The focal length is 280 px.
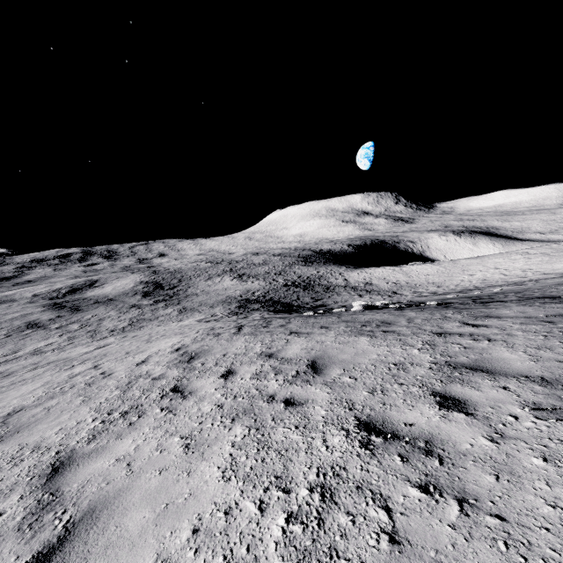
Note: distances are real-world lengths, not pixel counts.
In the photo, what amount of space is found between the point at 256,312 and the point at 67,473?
79.8 feet

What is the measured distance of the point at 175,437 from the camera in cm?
378

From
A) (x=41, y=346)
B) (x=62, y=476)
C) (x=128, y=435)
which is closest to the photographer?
(x=62, y=476)

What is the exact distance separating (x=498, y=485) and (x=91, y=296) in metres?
66.4

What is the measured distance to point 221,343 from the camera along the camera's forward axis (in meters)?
9.15

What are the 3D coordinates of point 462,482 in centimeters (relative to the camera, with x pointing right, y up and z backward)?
(140, -156, -219)

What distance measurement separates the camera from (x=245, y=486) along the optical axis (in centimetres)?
261

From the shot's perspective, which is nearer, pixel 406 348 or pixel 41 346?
pixel 406 348

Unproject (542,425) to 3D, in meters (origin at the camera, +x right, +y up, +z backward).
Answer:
(2.49, -1.37, -2.69)

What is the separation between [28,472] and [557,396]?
6.50 metres

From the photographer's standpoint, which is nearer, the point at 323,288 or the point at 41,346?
the point at 41,346

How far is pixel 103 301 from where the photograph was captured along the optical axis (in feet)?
163

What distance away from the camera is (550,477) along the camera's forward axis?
2105mm

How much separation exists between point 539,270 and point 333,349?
3472 centimetres

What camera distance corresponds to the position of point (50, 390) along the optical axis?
7.76 metres

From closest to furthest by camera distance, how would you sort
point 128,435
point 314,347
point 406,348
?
point 128,435, point 406,348, point 314,347

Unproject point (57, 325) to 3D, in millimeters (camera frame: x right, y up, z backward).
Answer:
(-26494, -5257, -33312)

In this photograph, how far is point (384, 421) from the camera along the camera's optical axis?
125 inches

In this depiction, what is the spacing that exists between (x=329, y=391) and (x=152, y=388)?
4.03 meters

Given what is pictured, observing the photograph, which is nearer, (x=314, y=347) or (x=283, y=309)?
(x=314, y=347)

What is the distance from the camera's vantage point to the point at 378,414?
3.34 metres

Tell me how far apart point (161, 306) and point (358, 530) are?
41.8 meters

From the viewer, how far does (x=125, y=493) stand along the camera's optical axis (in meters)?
2.87
